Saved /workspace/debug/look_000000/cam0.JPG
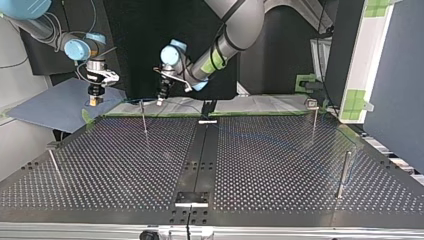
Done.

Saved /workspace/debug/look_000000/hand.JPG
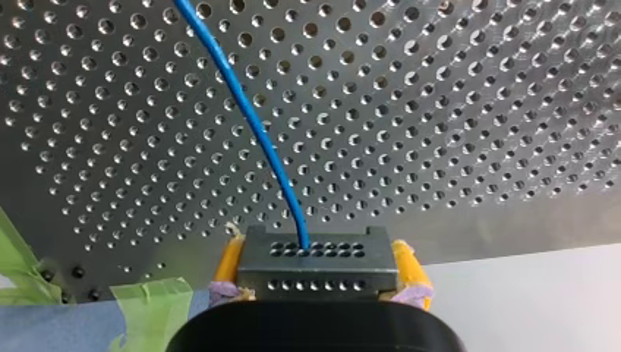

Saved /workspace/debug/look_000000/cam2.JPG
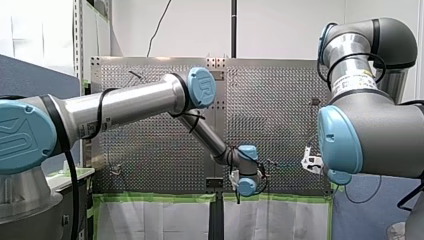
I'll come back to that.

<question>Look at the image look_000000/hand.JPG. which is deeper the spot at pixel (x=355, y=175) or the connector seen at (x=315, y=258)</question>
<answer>the spot at pixel (x=355, y=175)</answer>
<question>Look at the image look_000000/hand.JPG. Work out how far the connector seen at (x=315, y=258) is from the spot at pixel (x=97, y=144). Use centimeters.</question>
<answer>25.6cm</answer>
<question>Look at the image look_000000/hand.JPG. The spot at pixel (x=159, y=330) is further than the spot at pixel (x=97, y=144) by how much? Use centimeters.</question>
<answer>9.7cm</answer>
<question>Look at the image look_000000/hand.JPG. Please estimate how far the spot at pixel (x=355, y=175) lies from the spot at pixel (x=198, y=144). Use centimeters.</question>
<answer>11.7cm</answer>
